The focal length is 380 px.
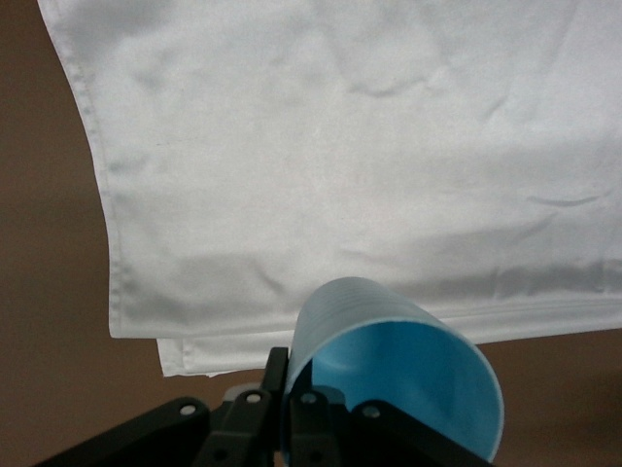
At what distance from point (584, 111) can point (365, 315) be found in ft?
0.969

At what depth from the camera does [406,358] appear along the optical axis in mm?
193

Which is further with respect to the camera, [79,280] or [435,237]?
[79,280]

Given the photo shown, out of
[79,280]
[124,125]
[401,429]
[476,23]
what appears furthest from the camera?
[79,280]

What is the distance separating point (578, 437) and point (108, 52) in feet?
1.792

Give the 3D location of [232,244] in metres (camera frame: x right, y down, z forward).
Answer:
(-0.071, 0.006, 0.332)

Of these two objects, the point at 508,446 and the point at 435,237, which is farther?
the point at 508,446

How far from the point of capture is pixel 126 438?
9.6cm

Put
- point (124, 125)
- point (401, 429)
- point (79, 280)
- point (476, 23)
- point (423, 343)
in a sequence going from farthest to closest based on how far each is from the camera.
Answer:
1. point (79, 280)
2. point (124, 125)
3. point (476, 23)
4. point (423, 343)
5. point (401, 429)

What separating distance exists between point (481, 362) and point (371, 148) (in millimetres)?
216

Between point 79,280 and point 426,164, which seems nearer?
point 426,164

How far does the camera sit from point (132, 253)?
337mm

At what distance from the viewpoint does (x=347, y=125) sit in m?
0.313

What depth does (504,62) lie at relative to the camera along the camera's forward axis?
0.299 metres

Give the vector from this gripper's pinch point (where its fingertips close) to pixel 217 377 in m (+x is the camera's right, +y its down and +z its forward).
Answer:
(-0.083, 0.072, 0.197)

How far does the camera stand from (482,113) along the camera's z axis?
0.307 m

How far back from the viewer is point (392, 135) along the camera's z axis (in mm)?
313

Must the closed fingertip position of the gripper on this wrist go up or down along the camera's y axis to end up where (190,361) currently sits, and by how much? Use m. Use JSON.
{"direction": "down", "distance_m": 0.053}

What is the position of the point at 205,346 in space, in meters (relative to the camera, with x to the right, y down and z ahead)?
(-0.100, 0.100, 0.345)

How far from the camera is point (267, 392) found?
121 millimetres

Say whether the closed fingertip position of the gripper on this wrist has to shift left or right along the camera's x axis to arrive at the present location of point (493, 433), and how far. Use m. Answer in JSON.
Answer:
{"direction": "right", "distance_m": 0.074}

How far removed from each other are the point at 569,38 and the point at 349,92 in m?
0.177

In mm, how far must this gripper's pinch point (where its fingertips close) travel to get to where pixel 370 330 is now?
64

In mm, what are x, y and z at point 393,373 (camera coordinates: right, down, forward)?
(41, 70, 195)

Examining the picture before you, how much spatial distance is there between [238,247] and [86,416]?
0.780ft

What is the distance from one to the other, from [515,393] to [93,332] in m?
0.406

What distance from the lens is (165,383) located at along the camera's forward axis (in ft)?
1.194
